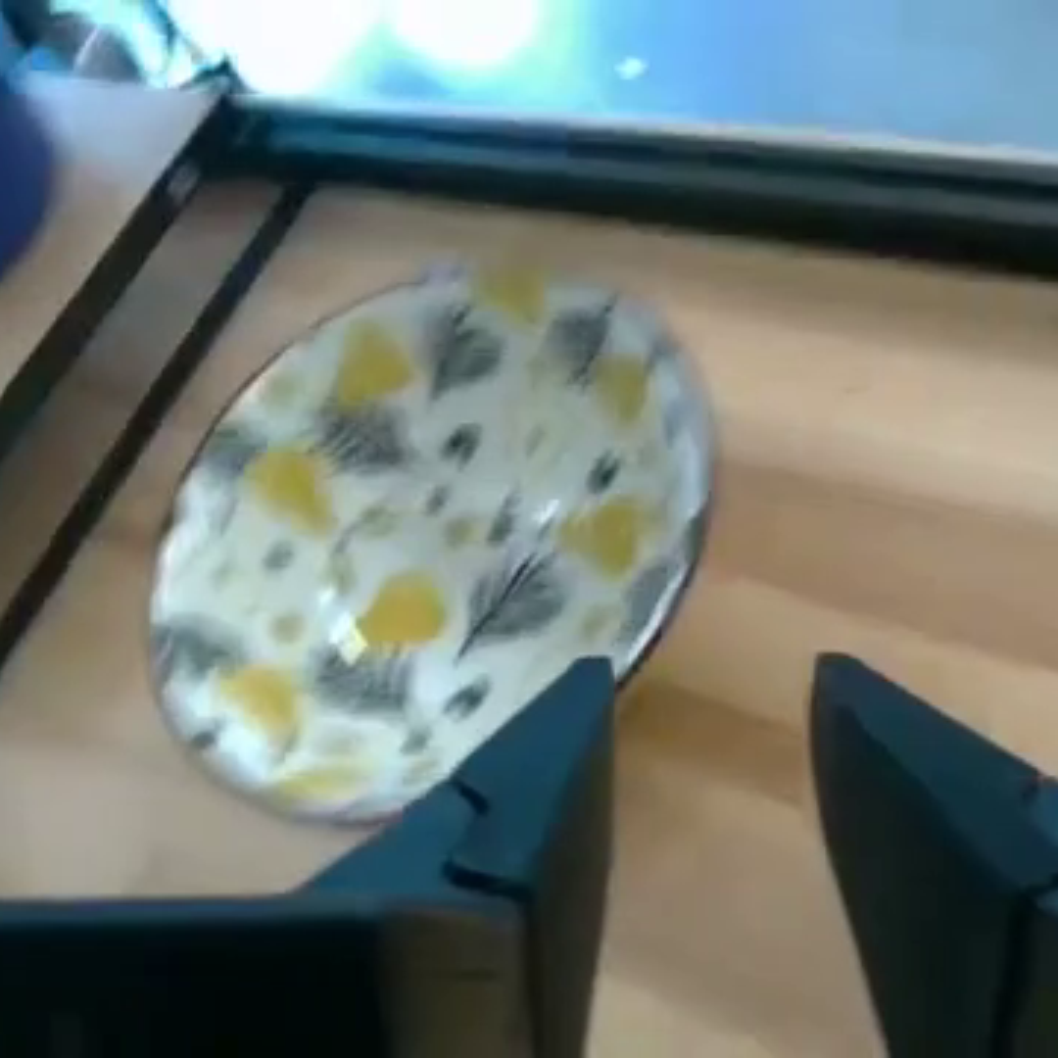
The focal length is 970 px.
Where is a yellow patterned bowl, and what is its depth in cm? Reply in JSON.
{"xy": [433, 539], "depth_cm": 22.5}
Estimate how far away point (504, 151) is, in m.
0.292
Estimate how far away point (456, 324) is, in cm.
21.9
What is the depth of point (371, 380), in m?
0.222
